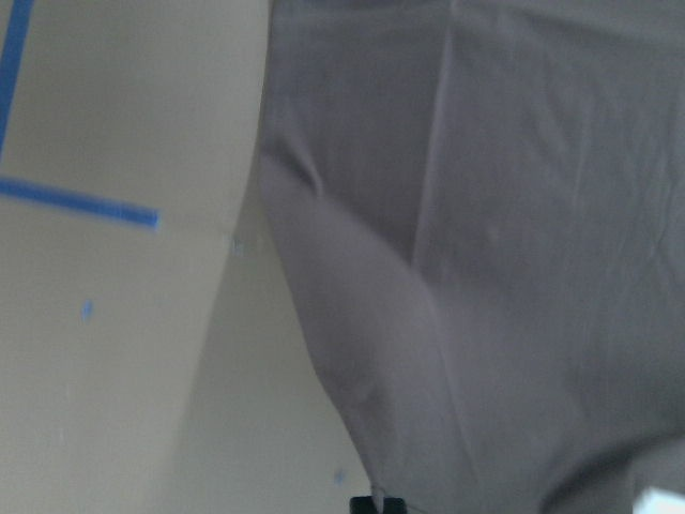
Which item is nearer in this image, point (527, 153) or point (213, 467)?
point (213, 467)

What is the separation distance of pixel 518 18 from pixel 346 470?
304 mm

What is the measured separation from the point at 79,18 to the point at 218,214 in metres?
0.131

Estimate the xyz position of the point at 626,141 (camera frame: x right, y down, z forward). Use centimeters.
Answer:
(18.9, -7.9, 33.1)

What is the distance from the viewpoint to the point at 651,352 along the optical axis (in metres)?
0.340

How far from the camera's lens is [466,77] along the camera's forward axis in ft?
1.026

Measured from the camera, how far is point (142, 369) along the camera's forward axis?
290 millimetres

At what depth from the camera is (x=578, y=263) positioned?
13.04 inches

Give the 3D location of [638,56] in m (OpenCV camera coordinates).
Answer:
(0.196, -0.135, 0.328)

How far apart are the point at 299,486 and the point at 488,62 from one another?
290mm

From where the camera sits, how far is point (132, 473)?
0.954ft

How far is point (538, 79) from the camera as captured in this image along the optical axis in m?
0.319

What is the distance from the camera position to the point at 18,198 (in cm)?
27.5

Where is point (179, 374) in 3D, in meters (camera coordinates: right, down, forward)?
(-0.096, 0.067, 0.293)

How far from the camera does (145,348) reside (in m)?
0.289

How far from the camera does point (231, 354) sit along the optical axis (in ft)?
0.974

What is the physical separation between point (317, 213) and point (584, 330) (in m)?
0.195

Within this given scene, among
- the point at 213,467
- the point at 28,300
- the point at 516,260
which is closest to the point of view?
the point at 28,300

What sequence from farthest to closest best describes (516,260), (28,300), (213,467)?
(516,260) > (213,467) > (28,300)

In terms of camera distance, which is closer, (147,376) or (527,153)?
(147,376)

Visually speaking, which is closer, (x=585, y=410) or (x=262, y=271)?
(x=262, y=271)

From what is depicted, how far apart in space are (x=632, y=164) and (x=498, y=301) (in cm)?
13.2

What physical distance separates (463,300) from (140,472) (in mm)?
220
